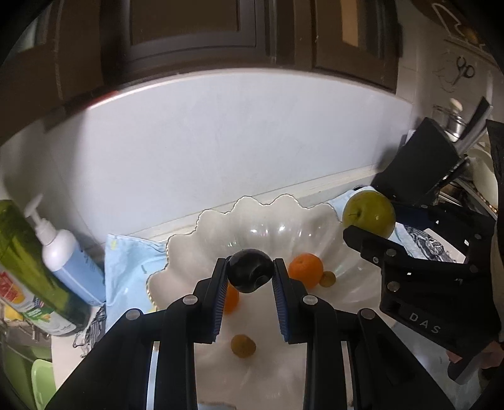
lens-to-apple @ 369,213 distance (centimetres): 12.9
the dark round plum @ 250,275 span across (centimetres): 2.8
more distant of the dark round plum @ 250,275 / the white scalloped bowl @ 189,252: white scalloped bowl
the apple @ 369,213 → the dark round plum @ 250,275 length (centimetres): 10.0
